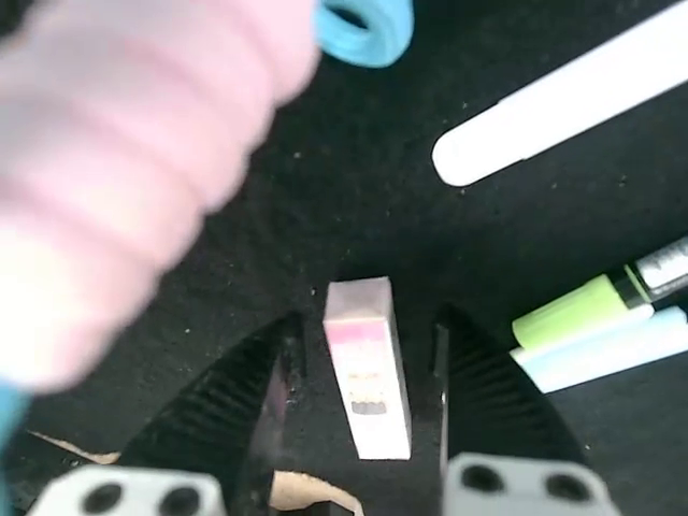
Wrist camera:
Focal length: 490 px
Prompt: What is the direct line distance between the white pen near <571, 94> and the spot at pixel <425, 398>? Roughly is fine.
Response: approx. 102 millimeters

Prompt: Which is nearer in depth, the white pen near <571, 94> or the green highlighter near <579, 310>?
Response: the white pen

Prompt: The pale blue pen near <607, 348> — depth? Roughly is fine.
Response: approx. 128 millimeters

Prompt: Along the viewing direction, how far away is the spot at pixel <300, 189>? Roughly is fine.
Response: approx. 118 millimeters

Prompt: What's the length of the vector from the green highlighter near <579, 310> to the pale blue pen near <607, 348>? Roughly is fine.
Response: approx. 15 millimeters

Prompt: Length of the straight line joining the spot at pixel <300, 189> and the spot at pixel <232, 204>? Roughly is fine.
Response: approx. 18 millimeters

